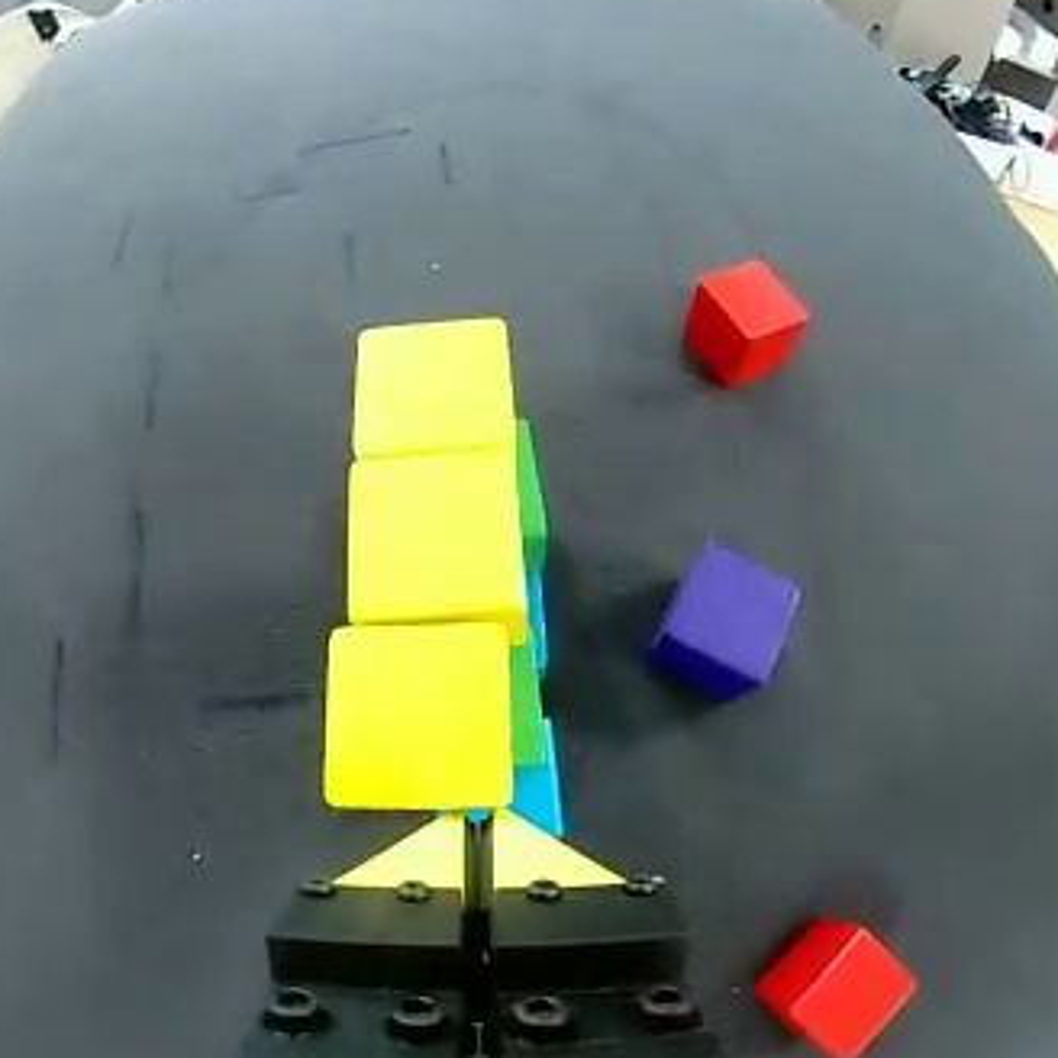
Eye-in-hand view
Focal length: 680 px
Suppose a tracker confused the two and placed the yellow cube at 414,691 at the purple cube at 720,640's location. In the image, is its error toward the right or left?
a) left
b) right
b) right
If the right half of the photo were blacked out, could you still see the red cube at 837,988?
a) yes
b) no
b) no
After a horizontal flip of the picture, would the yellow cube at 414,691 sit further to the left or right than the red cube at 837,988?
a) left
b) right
b) right
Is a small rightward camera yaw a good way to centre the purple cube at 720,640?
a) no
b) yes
b) yes
